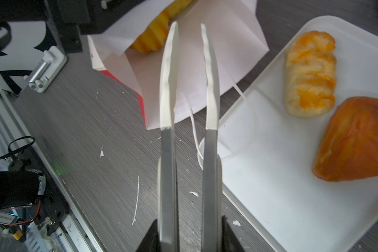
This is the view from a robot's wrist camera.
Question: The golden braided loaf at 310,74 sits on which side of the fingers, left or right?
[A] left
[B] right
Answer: [B] right

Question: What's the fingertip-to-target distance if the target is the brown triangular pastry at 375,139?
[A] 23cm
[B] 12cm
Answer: [A] 23cm

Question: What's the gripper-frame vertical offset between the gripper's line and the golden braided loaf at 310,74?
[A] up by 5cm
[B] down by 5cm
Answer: [A] up by 5cm

